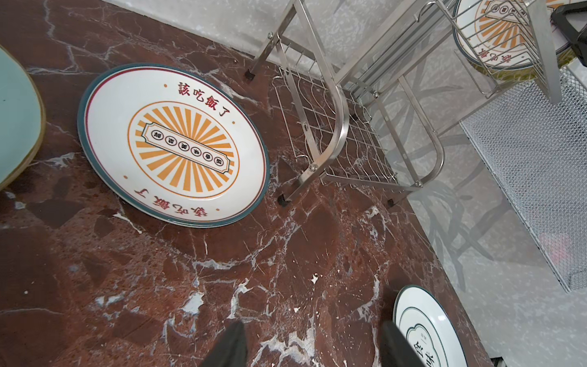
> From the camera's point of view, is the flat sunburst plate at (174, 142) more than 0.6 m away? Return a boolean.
False
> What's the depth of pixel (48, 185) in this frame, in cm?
24.2
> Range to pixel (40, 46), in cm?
29.4
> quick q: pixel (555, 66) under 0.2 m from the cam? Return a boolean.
False
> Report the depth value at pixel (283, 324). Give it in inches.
12.1
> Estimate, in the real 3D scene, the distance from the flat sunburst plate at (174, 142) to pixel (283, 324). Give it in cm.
23.0
